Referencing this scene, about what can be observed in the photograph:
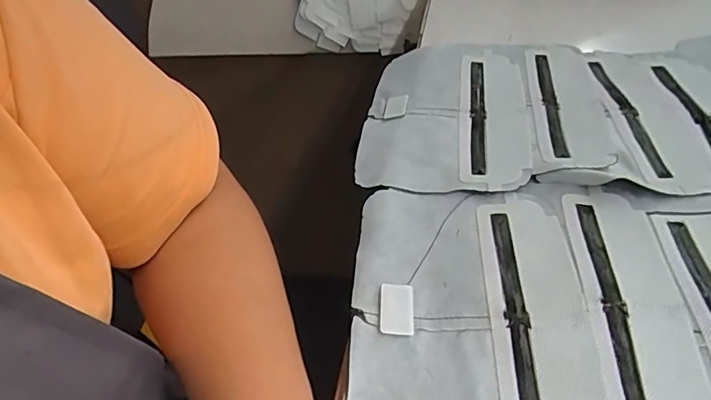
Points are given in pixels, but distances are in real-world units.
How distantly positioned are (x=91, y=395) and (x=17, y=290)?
0.045 meters

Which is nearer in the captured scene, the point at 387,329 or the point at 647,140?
the point at 387,329

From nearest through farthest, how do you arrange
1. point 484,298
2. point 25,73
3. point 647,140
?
point 25,73 → point 484,298 → point 647,140

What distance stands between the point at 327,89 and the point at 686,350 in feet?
1.860

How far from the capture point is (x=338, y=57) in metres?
0.690

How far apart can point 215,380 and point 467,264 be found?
164 millimetres

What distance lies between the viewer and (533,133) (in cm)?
40.1

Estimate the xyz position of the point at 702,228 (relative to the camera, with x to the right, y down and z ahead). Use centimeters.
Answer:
(22.0, 1.8, 32.2)

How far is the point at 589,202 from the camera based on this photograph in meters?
0.345

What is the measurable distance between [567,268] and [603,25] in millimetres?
393

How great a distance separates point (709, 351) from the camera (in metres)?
0.265

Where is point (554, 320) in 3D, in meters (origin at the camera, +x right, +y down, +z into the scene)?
(0.109, 0.066, 0.279)

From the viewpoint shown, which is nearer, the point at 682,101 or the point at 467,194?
the point at 467,194

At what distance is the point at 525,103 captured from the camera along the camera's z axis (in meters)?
0.411

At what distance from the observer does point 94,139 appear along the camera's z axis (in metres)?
0.206

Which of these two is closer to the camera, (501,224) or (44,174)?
(44,174)

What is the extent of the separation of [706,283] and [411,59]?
30.7 cm

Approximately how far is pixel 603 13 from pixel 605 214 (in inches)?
13.48

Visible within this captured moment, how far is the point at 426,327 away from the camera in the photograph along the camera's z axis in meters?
0.287

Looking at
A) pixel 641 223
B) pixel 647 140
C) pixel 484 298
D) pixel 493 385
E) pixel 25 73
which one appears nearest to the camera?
pixel 25 73

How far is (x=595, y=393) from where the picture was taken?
251 mm

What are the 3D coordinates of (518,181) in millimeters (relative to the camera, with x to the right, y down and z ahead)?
(112, -13, 350)

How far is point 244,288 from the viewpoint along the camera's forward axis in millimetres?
262
